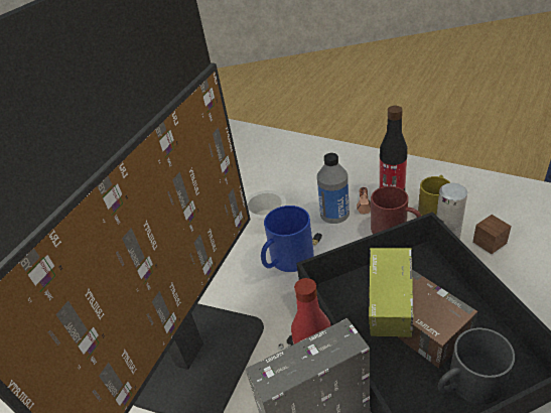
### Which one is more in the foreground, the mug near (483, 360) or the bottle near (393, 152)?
The mug

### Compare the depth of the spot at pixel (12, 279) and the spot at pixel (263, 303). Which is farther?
The spot at pixel (263, 303)

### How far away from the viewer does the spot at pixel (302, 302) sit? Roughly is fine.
Approx. 681 mm

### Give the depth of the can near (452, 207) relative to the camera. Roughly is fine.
Approx. 937 mm

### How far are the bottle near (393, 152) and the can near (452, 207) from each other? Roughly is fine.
Approx. 181 mm

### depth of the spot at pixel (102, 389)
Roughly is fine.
Approx. 642 mm

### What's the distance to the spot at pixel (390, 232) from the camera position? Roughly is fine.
Approx. 969 mm

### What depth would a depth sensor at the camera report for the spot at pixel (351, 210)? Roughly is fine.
Approx. 1143 mm

